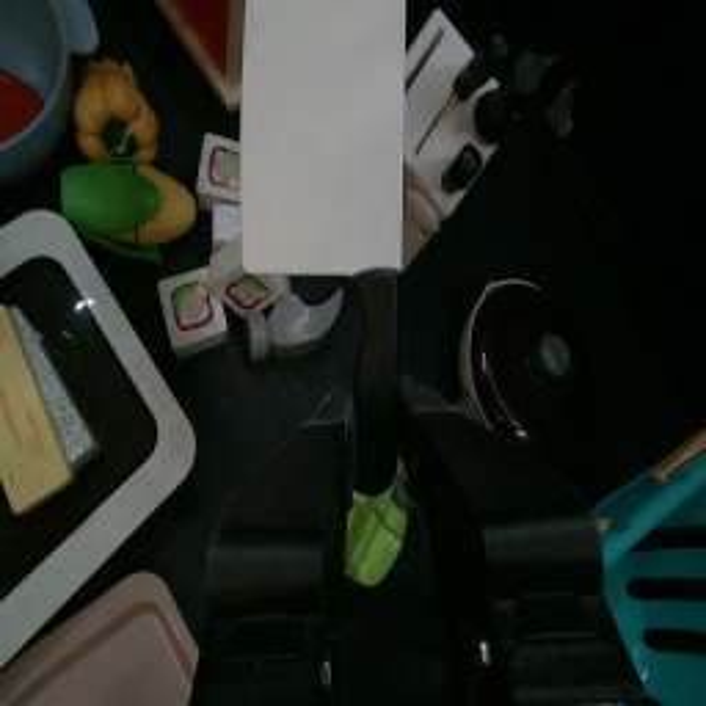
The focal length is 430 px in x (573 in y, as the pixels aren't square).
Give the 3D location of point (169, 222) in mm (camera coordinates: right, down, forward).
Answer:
(-126, -66, 293)

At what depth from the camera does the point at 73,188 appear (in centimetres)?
26.2

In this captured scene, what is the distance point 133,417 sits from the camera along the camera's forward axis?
0.255 metres

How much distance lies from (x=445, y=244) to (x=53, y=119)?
0.309m

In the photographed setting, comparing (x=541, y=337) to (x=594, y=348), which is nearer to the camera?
(x=541, y=337)

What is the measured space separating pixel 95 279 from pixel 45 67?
12.1 cm

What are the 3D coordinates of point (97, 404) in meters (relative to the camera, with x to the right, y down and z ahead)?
(-0.150, 0.023, 0.250)

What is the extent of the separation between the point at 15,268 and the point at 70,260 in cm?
2.8

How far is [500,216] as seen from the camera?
442mm

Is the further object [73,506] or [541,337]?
[541,337]

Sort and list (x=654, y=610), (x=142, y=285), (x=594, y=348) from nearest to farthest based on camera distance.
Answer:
(x=142, y=285)
(x=654, y=610)
(x=594, y=348)

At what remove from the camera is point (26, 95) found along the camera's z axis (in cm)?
26.7

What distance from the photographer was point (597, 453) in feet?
1.349

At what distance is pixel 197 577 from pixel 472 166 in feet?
0.813

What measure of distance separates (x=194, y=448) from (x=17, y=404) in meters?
0.089

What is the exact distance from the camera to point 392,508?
0.968 feet

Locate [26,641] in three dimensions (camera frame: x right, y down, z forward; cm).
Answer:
(-16.4, 10.9, 21.4)

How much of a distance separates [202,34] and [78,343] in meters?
0.209

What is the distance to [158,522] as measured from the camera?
0.275 meters

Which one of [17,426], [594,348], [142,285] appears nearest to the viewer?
[17,426]

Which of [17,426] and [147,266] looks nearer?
[17,426]

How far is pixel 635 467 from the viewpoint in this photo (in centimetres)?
42.3

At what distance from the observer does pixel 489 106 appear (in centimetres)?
24.6
